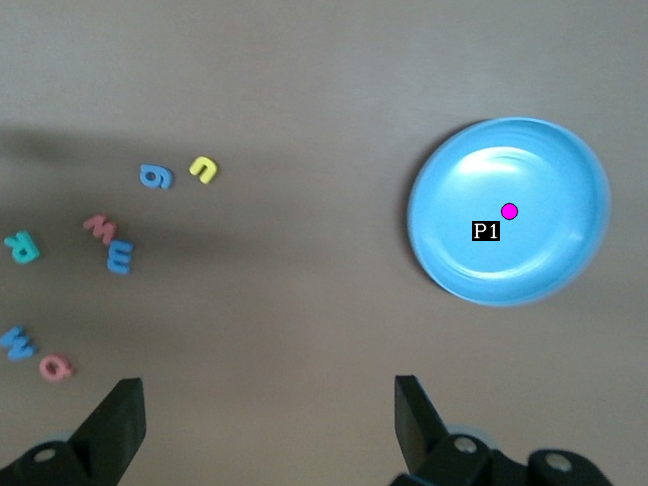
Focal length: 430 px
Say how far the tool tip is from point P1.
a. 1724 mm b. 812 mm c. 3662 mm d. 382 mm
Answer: d
